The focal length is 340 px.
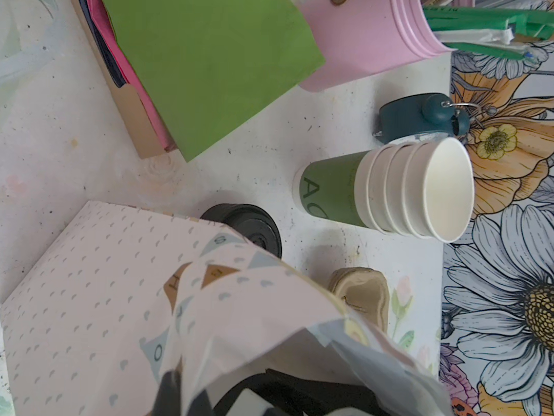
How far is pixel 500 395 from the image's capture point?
2.472 ft

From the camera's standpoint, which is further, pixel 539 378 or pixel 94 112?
pixel 539 378

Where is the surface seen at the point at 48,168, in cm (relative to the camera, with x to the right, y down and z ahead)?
(-19.5, -3.1, 25.9)

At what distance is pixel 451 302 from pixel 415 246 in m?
0.212

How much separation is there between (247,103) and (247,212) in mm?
101

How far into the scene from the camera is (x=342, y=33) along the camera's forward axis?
38.5 cm

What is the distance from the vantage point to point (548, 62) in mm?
714

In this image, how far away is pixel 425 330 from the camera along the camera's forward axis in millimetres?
697

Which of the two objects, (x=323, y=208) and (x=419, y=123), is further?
(x=419, y=123)

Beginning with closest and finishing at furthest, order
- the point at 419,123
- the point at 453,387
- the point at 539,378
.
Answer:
the point at 419,123, the point at 539,378, the point at 453,387

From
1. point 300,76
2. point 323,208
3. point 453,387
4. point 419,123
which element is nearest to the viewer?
point 300,76

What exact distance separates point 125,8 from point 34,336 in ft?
0.785

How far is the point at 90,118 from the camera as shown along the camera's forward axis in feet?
0.924

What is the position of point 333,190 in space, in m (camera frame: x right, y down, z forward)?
(0.056, -0.019, 0.410)

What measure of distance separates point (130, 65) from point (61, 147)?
0.091 meters

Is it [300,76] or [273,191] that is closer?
[300,76]

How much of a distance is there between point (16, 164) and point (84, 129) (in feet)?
0.211

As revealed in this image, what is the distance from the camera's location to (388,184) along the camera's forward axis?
1.188 feet

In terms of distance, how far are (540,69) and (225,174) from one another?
61.8cm

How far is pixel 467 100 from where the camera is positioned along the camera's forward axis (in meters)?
0.792

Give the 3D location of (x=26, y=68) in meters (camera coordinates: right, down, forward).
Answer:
(-0.207, -0.110, 0.243)

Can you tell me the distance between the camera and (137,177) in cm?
31.6

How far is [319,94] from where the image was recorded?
1.607 feet
